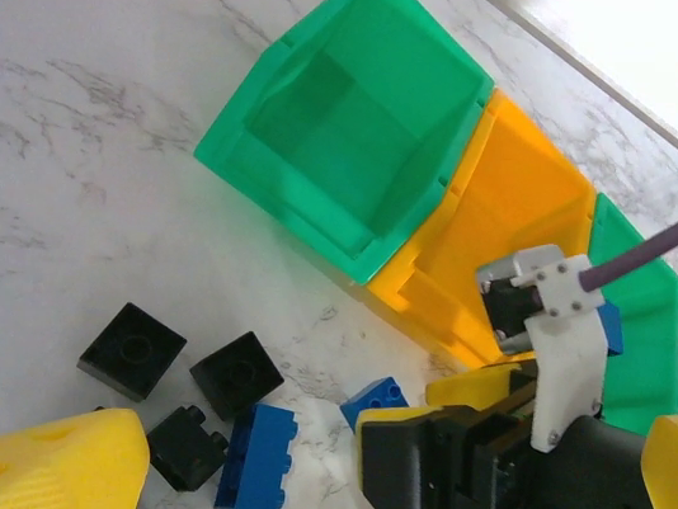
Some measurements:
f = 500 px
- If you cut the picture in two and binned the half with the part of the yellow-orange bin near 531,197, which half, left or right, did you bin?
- right
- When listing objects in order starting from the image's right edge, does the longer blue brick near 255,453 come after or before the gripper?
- after
